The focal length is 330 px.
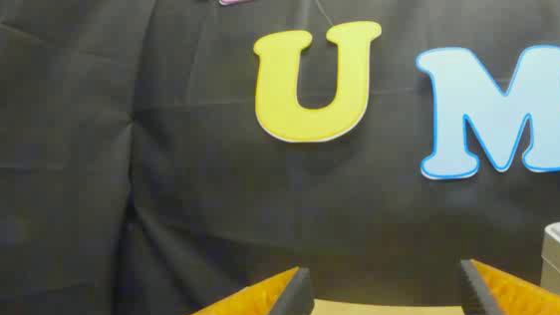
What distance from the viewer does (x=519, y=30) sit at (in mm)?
534

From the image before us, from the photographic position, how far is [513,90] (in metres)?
0.54

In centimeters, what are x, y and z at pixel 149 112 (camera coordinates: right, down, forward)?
(-45.0, -15.6, 101.2)

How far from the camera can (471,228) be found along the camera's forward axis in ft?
1.96

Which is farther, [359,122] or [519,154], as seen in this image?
[359,122]

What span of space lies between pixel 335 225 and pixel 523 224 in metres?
0.44

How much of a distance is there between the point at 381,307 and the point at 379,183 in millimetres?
361

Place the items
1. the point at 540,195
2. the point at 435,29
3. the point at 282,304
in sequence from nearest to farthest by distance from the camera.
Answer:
the point at 282,304
the point at 540,195
the point at 435,29

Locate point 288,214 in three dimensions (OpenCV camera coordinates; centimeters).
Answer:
(1.6, 16.2, 79.3)

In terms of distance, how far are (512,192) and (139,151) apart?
3.585 ft

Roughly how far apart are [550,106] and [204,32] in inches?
39.57

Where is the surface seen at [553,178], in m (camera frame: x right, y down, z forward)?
(0.563, 0.069, 0.488)

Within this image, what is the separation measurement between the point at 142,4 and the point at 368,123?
1034 mm

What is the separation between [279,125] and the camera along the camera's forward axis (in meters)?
0.80

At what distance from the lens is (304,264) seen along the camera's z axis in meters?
0.78

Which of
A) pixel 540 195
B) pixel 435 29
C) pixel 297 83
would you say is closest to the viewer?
pixel 540 195

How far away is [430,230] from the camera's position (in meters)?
0.64

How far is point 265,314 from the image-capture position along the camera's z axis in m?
0.11

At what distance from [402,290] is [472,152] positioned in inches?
16.50

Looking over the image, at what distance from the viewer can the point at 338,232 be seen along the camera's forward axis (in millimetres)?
738

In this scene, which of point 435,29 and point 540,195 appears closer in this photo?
point 540,195

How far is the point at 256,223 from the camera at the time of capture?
0.83m
